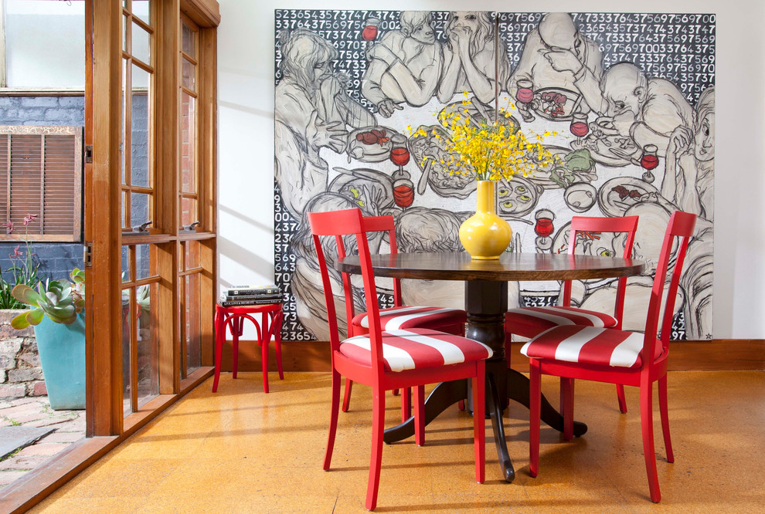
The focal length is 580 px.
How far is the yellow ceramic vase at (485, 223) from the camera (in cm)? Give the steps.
Opposite edges: (494, 182), (467, 252)
Actual size ≈ 32.0 cm
Size in pixels = √((494 - 467)² + (252 - 182)²) = 75 px
Distance from the camera = focal length × actual size / size in pixels = 580 × 32.0 / 75 = 247.5 cm
